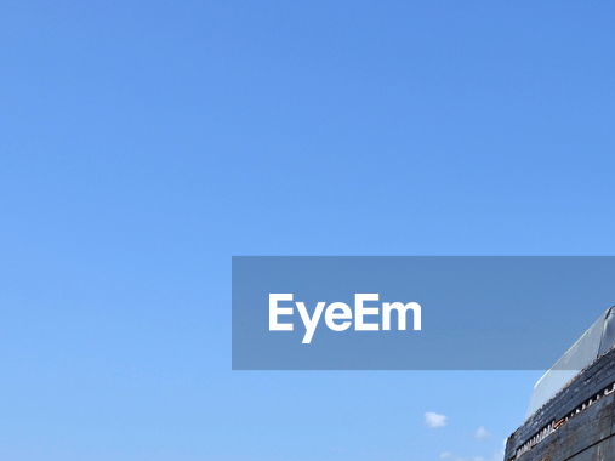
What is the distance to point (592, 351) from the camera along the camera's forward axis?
17.9 m

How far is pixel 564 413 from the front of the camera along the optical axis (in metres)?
17.7

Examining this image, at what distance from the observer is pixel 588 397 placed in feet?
52.3

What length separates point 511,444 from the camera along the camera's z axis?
2546 cm

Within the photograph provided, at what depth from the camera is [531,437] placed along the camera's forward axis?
21336 millimetres

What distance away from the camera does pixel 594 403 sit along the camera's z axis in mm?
15404

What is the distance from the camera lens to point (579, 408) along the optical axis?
16.5 metres
